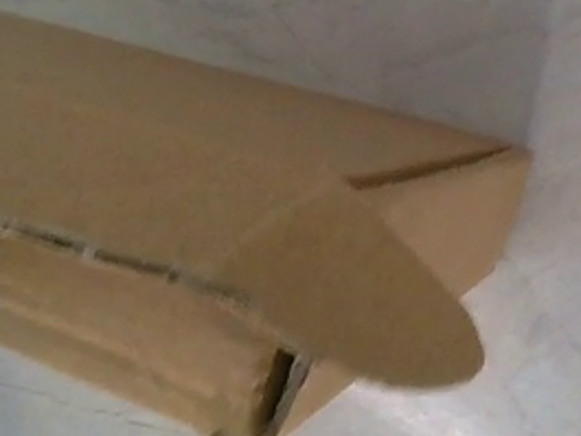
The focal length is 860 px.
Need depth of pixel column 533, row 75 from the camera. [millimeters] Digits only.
239

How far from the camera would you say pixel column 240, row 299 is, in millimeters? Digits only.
98

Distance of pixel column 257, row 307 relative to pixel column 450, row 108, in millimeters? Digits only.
166

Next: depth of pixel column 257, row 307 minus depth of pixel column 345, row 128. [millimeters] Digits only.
-99

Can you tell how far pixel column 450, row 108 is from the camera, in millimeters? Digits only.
251

